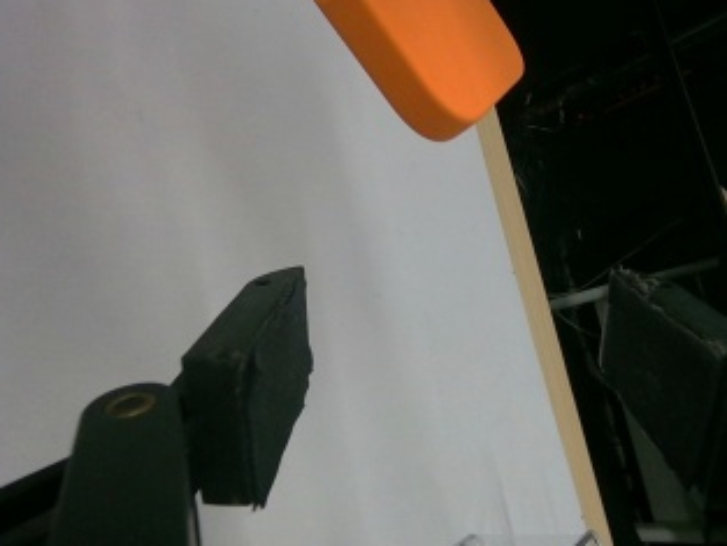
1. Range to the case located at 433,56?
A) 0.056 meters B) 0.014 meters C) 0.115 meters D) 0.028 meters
C) 0.115 meters
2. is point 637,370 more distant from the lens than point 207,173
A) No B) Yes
A) No
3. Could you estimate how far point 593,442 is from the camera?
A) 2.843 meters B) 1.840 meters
B) 1.840 meters
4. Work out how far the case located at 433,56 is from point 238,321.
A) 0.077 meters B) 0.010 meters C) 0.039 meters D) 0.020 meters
A) 0.077 meters
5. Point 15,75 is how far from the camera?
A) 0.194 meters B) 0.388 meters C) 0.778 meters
A) 0.194 meters
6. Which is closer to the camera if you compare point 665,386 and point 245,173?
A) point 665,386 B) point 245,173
A) point 665,386
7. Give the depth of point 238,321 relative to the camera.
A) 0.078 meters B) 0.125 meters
A) 0.078 meters
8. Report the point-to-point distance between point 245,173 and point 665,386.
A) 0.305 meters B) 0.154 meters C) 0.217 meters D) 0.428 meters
C) 0.217 meters
